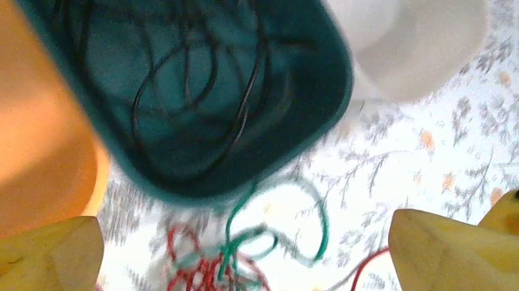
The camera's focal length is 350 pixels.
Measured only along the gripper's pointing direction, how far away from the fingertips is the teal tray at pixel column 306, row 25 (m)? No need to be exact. 0.18
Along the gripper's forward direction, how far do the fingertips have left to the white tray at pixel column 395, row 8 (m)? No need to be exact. 0.28
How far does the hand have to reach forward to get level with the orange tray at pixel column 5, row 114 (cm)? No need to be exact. 12
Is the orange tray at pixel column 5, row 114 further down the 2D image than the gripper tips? no
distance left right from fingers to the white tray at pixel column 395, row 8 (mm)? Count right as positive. 152
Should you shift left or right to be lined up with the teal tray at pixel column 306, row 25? right
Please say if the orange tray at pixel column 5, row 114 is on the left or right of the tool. left
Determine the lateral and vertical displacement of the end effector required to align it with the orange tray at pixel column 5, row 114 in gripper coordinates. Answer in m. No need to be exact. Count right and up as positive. (-0.15, -0.03)
